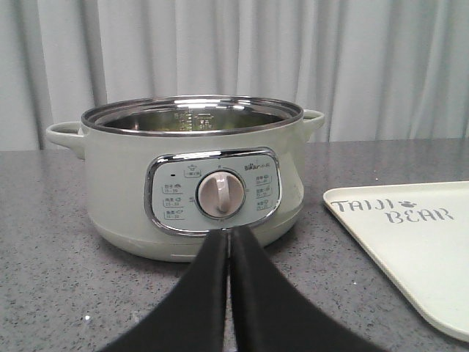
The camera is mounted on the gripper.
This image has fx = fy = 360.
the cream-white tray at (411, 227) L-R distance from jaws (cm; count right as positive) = 21.2
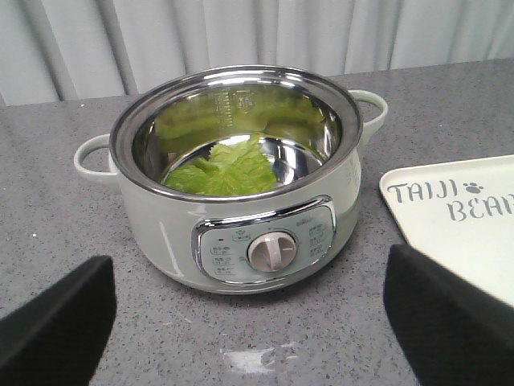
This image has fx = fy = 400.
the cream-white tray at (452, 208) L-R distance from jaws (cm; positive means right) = 23.4
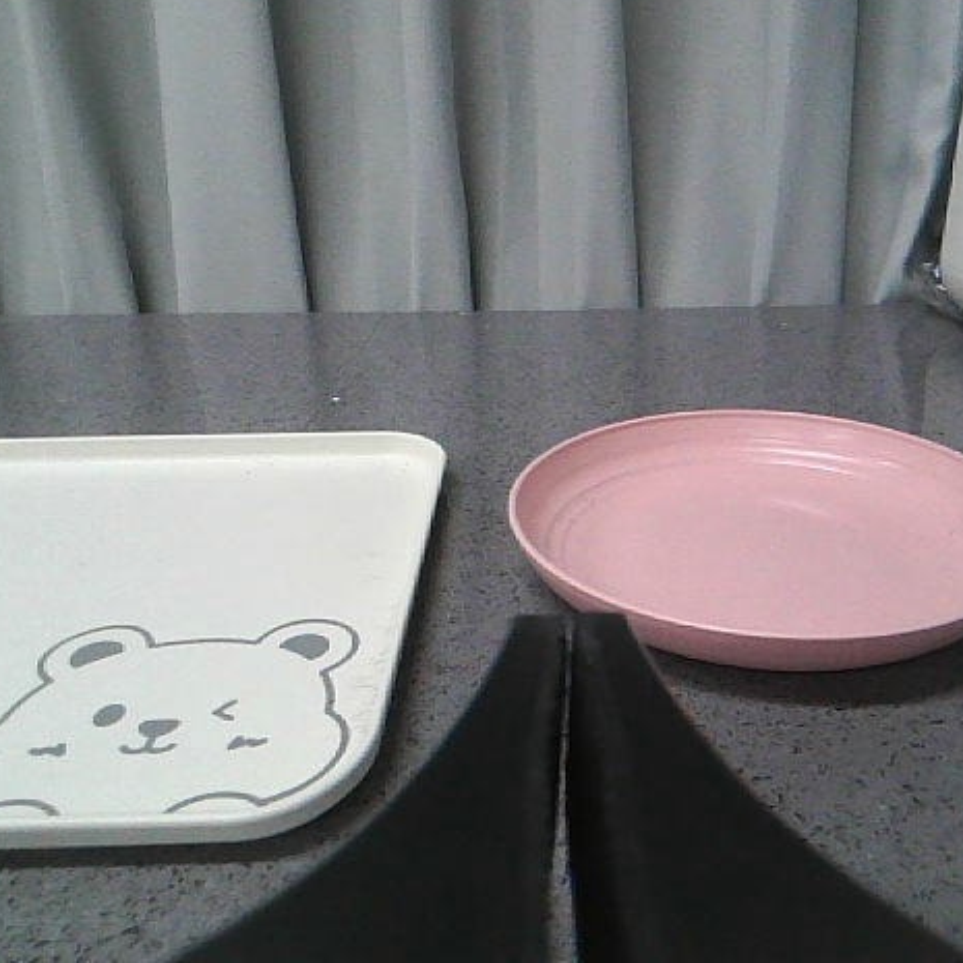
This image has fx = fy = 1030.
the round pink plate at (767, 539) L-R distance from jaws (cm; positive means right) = 8.3
